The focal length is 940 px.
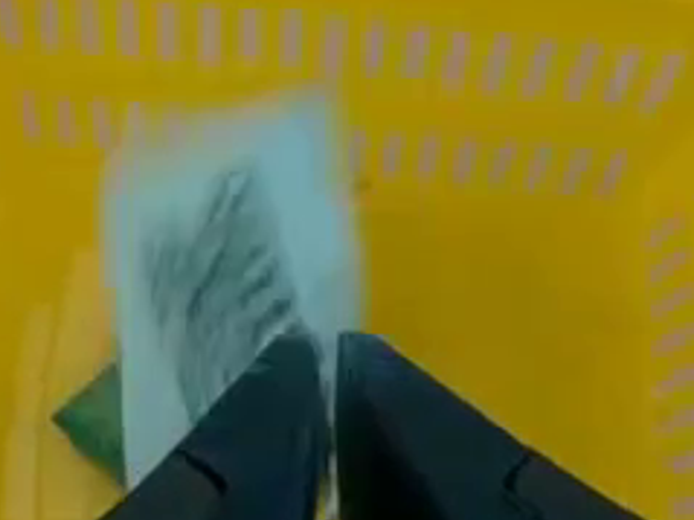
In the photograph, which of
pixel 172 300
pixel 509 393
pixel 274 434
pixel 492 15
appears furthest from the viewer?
pixel 509 393

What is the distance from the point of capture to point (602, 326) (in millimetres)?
184

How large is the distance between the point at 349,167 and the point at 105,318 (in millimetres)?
55

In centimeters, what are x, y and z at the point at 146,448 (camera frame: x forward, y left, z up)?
(11.8, 2.6, -2.4)

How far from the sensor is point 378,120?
17.4cm

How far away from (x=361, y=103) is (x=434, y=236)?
3.3 centimetres

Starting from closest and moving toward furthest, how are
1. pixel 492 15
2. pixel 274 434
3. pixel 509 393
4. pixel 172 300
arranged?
pixel 274 434
pixel 172 300
pixel 492 15
pixel 509 393

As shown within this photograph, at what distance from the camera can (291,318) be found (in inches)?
4.65

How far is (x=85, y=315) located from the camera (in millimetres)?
173

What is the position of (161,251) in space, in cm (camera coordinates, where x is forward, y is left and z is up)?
(12.6, 2.5, 0.1)

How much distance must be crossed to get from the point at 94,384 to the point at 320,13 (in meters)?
0.074

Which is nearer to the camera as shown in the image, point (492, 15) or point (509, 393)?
point (492, 15)

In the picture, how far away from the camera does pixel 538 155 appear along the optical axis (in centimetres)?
18.0

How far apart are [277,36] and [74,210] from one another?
5.7 centimetres

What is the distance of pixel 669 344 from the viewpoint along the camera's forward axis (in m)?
0.170

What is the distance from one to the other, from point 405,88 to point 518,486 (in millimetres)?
107

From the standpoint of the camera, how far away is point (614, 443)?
174 mm

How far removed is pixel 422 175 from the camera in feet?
0.604

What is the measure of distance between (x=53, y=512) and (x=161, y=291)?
0.056 metres

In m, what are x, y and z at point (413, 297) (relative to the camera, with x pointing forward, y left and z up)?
(0.183, -0.012, -0.007)

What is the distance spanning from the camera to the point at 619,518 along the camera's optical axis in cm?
6.9

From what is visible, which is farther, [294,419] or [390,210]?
[390,210]
